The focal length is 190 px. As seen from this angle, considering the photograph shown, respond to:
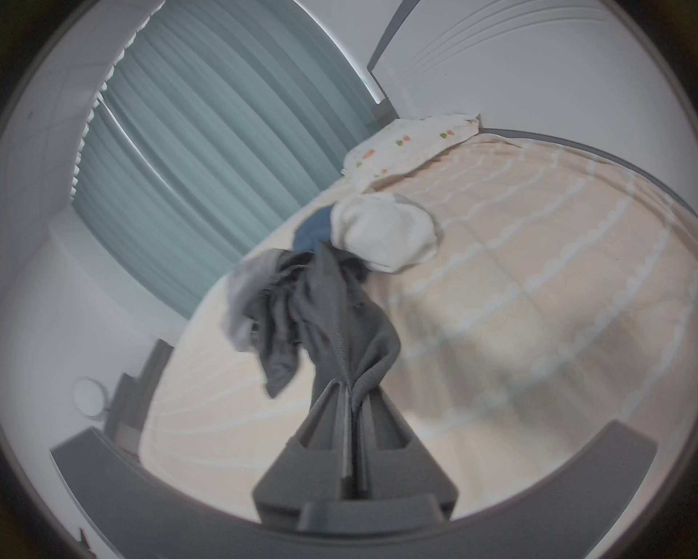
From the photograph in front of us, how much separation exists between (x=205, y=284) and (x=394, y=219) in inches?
92.74

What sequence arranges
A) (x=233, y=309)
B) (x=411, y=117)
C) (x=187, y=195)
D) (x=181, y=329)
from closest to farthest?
(x=233, y=309), (x=411, y=117), (x=187, y=195), (x=181, y=329)

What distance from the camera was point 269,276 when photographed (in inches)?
13.88

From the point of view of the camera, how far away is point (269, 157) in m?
1.176

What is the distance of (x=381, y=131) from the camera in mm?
799

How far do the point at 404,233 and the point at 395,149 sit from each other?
0.379 metres

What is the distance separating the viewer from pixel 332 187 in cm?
100.6

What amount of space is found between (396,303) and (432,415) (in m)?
0.135

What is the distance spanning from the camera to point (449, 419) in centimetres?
12.0

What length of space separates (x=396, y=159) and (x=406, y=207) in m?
0.301

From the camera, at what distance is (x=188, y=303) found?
79.52 inches

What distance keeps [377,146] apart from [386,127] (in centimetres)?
48.7

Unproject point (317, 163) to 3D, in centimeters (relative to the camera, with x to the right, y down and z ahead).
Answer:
(-22.6, -85.7, 125.1)

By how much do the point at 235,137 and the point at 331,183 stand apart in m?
0.818

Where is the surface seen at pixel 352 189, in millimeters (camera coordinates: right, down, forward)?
(16, -353, 693)

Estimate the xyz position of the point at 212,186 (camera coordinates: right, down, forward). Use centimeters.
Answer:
(-111.5, -75.9, 123.9)

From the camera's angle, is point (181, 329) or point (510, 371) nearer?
point (510, 371)

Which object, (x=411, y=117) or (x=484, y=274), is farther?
(x=411, y=117)

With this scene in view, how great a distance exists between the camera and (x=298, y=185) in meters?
1.336

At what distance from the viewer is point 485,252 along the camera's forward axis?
19.6 centimetres

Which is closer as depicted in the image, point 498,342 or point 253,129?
point 498,342

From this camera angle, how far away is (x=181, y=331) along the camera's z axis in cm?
205.8

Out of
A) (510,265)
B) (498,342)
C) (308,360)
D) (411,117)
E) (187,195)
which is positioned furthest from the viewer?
(187,195)
